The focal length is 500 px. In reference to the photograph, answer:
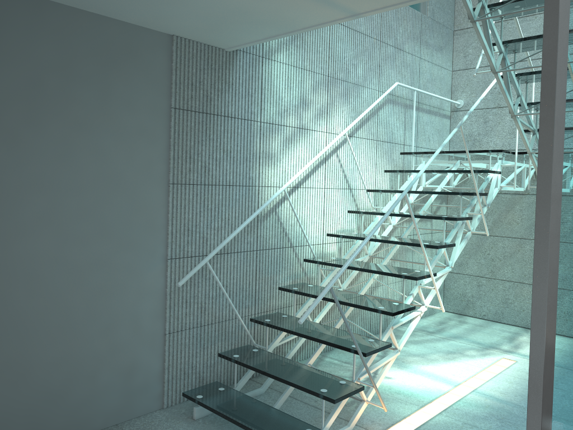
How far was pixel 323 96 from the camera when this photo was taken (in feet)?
11.6

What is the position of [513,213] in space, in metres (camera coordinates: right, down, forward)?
(2.09, 0.15, 4.57)

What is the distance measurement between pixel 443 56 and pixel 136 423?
413 centimetres

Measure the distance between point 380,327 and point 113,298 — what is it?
1383mm

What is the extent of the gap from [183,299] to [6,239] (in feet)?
3.18

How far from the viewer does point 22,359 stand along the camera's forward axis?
2152 millimetres

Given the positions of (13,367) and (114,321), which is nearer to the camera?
(13,367)

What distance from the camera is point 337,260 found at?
3.28 m

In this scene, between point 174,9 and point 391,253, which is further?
point 391,253

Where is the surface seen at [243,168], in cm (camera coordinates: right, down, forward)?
(-26, -18, 302)

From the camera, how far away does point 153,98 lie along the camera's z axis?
2.57 m

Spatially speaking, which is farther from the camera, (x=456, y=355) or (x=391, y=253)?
(x=456, y=355)

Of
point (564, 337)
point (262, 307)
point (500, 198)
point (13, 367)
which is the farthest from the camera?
point (500, 198)

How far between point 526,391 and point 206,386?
195 centimetres

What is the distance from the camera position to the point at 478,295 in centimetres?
479

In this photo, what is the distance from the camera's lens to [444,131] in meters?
4.91

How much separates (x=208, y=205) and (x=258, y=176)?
0.43m

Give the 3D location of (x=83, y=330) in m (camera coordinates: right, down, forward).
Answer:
(-0.96, 0.62, 2.34)

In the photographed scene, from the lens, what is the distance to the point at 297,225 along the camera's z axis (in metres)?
3.39

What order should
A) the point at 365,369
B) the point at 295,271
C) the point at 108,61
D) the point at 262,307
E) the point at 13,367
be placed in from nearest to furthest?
the point at 13,367 → the point at 108,61 → the point at 365,369 → the point at 262,307 → the point at 295,271

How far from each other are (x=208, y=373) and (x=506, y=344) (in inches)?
97.9

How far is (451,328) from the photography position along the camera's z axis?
4.40m

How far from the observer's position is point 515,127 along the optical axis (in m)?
4.56
